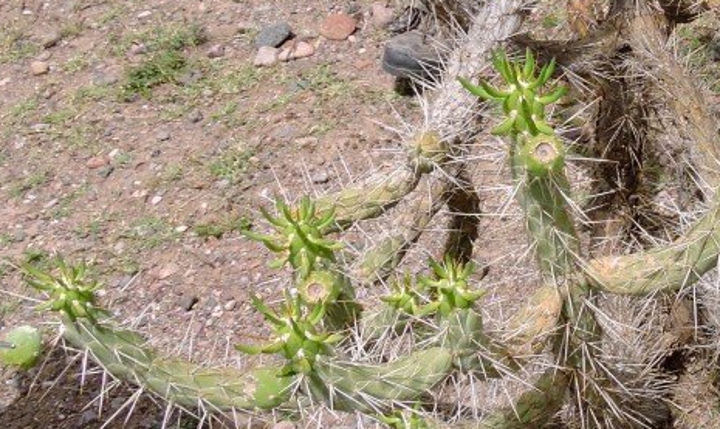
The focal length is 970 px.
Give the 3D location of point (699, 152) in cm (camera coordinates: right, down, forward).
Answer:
(72, -13, 204)

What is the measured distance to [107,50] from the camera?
4448mm

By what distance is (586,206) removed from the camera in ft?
7.57

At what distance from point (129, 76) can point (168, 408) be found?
2.98 m

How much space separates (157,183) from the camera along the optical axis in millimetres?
3769

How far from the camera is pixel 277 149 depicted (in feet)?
12.3

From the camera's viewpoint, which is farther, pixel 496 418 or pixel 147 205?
pixel 147 205

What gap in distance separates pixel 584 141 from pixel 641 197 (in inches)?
7.8

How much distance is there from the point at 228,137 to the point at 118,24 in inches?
43.1

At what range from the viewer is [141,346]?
4.52 ft

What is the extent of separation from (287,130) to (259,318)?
90cm

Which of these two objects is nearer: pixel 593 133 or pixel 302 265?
pixel 302 265

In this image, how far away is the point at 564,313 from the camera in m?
1.56

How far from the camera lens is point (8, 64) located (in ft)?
14.8

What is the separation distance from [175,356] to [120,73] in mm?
3050

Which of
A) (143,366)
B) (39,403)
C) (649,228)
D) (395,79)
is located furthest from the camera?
(395,79)

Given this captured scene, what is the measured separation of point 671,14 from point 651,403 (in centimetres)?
92

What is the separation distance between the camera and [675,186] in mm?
2261

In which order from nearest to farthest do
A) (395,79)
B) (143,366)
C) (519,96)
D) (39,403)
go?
(519,96) → (143,366) → (39,403) → (395,79)

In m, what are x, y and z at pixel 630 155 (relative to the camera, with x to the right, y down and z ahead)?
(0.64, -0.14, 2.25)

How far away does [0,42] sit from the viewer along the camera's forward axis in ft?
15.2

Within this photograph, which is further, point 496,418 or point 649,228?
point 649,228

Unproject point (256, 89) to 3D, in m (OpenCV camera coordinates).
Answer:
(-0.43, -0.52, 4.09)
